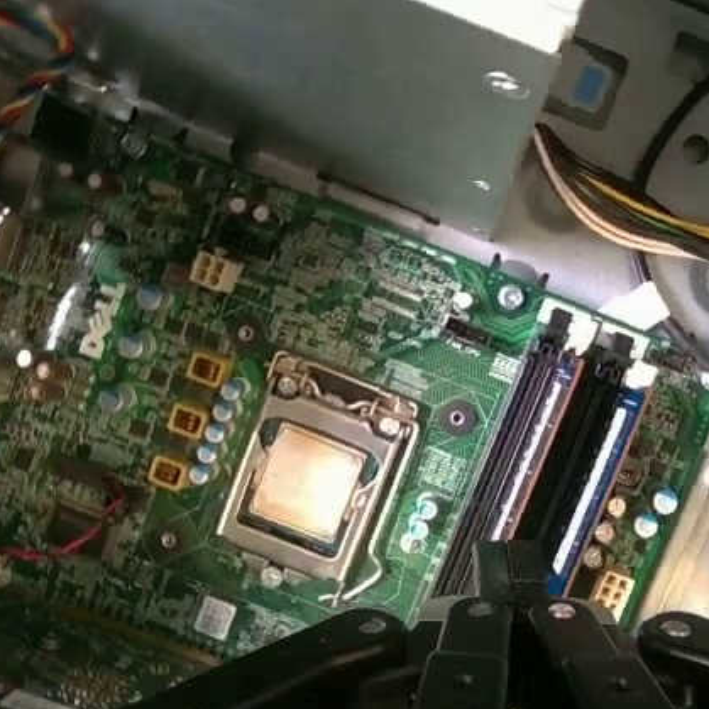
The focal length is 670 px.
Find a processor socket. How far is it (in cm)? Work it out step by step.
Location: (330, 444)
Opposite edges: (288, 568), (352, 377)
Span in pixels = sqrt((352 - 288)^2 + (568 - 377)^2) = 201 px
Physical span ≈ 6.7 cm
Depth = focal length * physical span / span in pixels = 670 * 6.7 / 201 = 22.3 cm
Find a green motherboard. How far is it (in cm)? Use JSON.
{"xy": [244, 356], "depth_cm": 22.1}
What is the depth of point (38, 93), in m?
0.185
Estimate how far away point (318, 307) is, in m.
0.220
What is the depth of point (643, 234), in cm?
21.8
